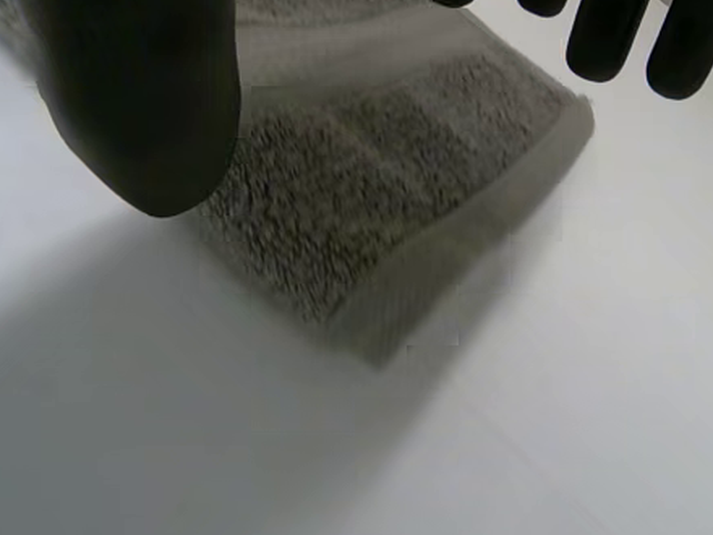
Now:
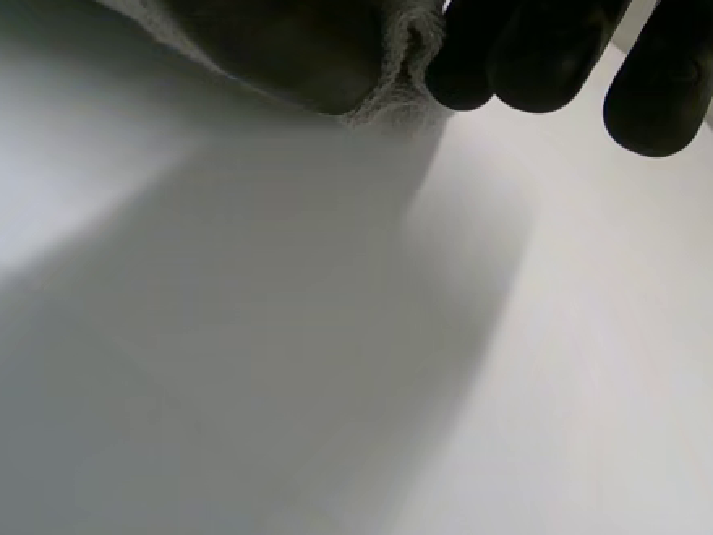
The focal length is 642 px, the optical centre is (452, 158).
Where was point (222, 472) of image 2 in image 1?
out of view
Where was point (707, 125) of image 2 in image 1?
out of view
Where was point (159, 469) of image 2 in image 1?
out of view
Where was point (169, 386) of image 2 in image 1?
out of view
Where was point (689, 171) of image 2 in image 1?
out of view
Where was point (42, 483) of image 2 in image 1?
out of view
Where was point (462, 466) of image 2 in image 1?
out of view
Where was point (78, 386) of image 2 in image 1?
out of view
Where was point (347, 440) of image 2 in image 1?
out of view
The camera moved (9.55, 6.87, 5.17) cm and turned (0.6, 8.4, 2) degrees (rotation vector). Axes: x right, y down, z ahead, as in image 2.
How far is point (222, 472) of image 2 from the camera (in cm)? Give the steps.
Same point in image 1: out of view, so can't triangulate
Estimated depth ≈ 12.5 cm
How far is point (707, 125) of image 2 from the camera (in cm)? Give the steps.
Same point in image 1: out of view, so can't triangulate
Estimated depth ≈ 62.3 cm
